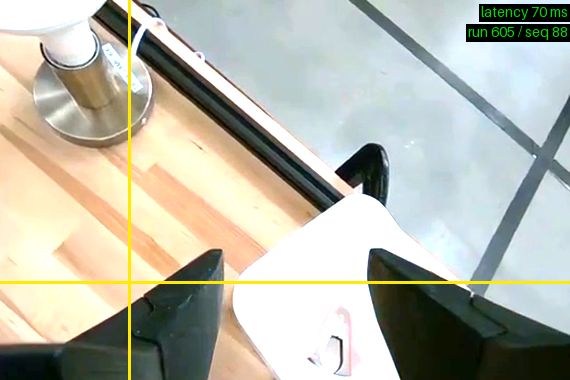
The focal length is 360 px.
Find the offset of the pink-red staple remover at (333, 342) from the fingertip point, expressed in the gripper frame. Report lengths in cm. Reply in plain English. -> Your fingertips get to the pink-red staple remover at (333, 342) if you move the hand 4.5 cm right, 16.3 cm down and 14.7 cm forward.
